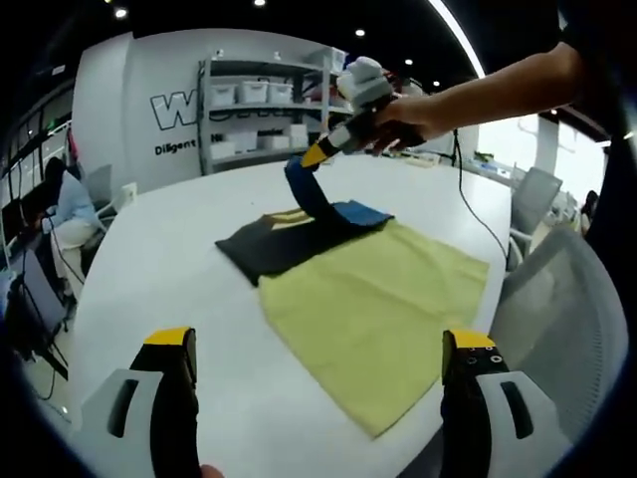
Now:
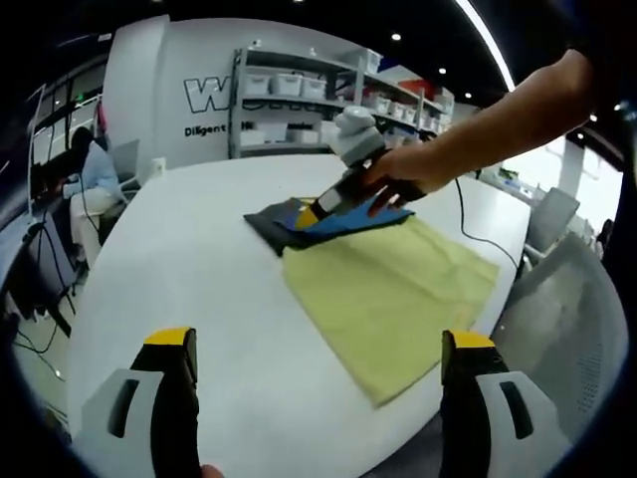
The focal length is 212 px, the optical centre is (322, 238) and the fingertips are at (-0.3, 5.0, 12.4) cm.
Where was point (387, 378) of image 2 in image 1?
[381, 407]
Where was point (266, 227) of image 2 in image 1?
[239, 253]
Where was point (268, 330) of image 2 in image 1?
[253, 372]
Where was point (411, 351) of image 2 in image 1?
[403, 375]
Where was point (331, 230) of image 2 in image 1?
[308, 247]
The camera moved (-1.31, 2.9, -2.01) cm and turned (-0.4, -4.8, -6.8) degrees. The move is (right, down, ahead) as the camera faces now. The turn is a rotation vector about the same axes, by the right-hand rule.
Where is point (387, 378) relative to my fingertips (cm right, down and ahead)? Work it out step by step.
Same point in image 1: (381, 407)
Lens distortion: too large to triangulate
Estimated depth ≈ 15.6 cm
Right of the camera ≈ 6.0 cm
Down from the camera ≈ 12.7 cm
From the fingertips = (right, down, depth) - fingertips = (6.0, 12.7, 15.6) - (-0.3, 5.0, 12.4) = (6.3, 7.7, 3.2) cm
Between the fingers? no
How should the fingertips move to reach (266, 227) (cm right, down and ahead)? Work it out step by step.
Same point in image 1: (239, 253)
Lens distortion: too large to triangulate
Estimated depth ≈ 35.7 cm
Right of the camera ≈ -9.7 cm
Down from the camera ≈ -1.9 cm
From the fingertips = (right, down, depth) - fingertips = (-9.7, -1.9, 35.7) - (-0.3, 5.0, 12.4) = (-9.4, -6.9, 23.3) cm
Between the fingers? no
